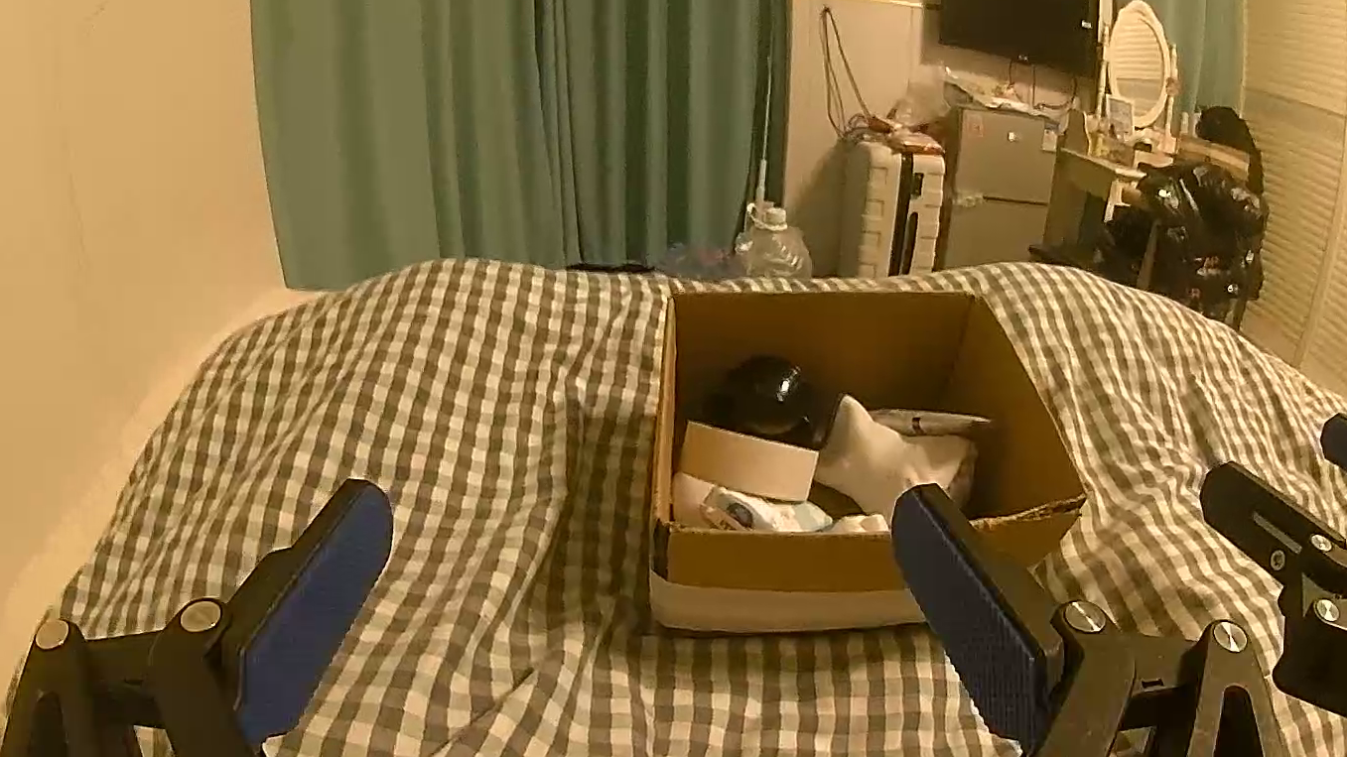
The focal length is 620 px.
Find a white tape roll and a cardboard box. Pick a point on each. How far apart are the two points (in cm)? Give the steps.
White tape roll: at (733, 459), depth: about 31.7 cm
Cardboard box: at (881, 347), depth: about 38.7 cm
Offset across the image: about 12.3 cm
Depth offset = 38.7 - 31.7 = 7.0 cm
Straight-line distance = sqrt(offset across the image^2 + depth offset^2) = sqrt(12.3^2 + 7.0^2) = 14.2 cm
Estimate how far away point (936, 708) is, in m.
0.228
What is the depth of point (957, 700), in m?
0.231
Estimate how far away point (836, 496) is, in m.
0.335
